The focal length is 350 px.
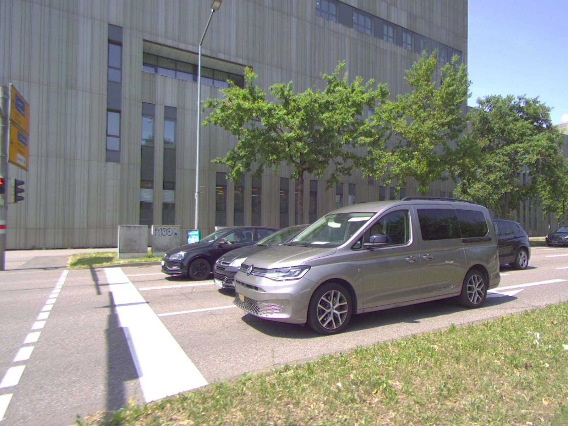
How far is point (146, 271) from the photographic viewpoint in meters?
11.2

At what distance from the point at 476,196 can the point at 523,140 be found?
516 centimetres

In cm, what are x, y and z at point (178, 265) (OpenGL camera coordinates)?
(-289, -136, -966)

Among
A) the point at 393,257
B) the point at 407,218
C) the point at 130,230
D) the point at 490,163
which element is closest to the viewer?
the point at 393,257

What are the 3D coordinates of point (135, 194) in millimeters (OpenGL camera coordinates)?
(-8943, 1102, -21427)

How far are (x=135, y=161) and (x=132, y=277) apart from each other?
43.9 ft

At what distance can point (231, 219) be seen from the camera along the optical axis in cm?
2429

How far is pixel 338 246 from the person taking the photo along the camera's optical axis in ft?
15.6

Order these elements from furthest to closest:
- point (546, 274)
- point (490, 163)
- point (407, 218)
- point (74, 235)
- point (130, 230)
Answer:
point (490, 163) > point (74, 235) > point (130, 230) > point (546, 274) > point (407, 218)

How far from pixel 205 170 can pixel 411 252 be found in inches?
782

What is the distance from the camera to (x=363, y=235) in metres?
4.73

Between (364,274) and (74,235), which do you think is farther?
(74,235)

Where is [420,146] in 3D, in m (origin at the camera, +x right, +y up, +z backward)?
(8.51, 4.01, -21.46)

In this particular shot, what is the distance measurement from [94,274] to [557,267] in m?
14.6

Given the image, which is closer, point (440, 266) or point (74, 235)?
point (440, 266)

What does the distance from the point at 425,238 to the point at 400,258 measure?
23.3 inches

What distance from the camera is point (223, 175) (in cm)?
2096

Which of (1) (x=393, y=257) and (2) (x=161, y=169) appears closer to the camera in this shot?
(1) (x=393, y=257)

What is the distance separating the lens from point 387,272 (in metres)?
4.86

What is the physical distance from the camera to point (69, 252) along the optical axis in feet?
55.9

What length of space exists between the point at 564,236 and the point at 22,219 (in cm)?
3628

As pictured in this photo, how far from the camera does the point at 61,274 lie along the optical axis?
10.6 m

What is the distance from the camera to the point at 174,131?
2255cm
